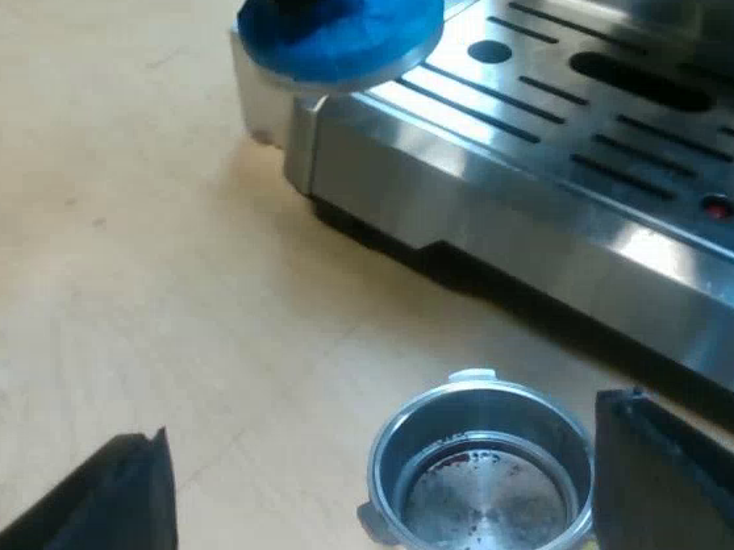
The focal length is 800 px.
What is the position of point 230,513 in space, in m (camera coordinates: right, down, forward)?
(-0.041, 0.072, 0.242)

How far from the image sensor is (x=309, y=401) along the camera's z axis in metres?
0.27

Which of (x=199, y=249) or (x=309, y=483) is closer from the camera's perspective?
(x=309, y=483)

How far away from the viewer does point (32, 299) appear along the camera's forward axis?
31.3 centimetres

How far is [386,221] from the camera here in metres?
0.30

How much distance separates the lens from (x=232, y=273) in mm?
320

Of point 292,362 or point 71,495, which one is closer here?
point 71,495

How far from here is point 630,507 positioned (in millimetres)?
102

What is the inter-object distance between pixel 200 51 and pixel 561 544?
35.1cm

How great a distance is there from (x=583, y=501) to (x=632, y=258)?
7.6cm

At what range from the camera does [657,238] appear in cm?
24.3

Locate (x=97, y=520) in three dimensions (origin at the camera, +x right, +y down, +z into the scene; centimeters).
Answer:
(-2.9, 2.6, 8.6)

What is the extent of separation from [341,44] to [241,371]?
137 mm

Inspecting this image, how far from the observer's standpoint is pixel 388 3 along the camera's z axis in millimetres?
182

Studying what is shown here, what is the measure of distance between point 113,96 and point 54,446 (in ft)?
0.72

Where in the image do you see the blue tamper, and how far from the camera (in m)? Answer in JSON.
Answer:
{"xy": [340, 20], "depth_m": 0.182}

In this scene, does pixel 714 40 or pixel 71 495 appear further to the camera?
pixel 714 40

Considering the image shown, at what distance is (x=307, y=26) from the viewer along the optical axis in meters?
0.18
